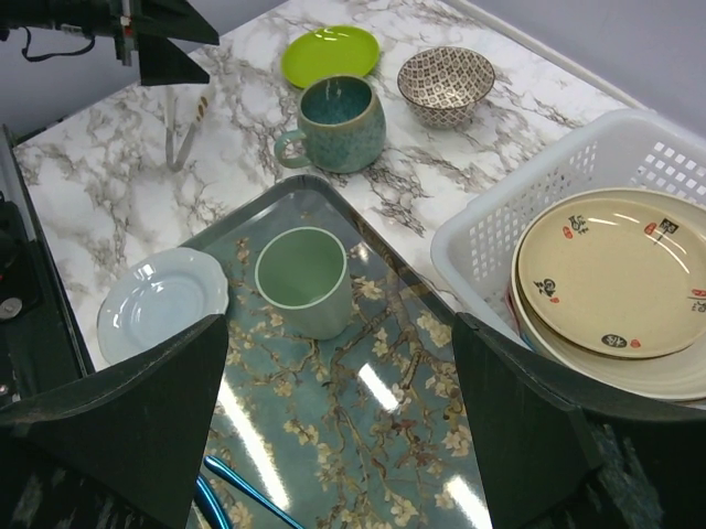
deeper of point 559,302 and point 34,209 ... point 34,209
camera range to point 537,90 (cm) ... 58.3
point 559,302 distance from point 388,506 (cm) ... 22.4
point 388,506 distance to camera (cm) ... 35.9
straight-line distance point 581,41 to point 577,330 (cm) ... 44.9
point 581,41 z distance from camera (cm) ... 58.4
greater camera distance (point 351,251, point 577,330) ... point 351,251
